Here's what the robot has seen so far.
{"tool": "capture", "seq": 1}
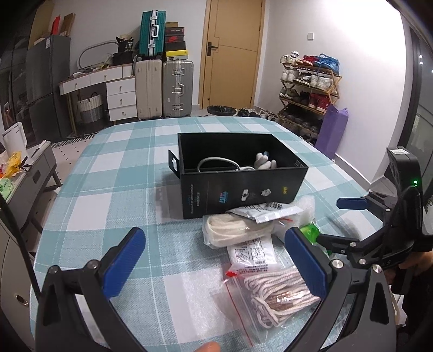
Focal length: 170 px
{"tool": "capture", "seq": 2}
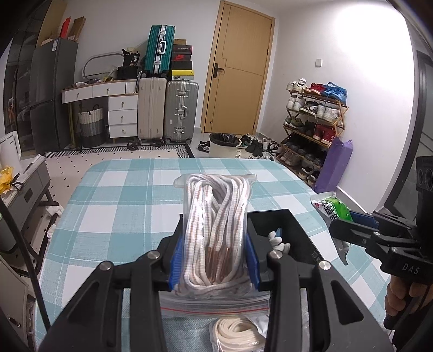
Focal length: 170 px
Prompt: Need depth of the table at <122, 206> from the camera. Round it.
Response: ~30 centimeters

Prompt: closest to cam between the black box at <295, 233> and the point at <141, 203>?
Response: The black box at <295, 233>

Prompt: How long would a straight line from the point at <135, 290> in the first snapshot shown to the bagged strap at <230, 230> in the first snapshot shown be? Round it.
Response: ~12 centimeters

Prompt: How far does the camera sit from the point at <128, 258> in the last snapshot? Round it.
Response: ~21 centimeters

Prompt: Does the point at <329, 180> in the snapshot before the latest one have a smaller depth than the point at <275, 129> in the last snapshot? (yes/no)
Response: Yes

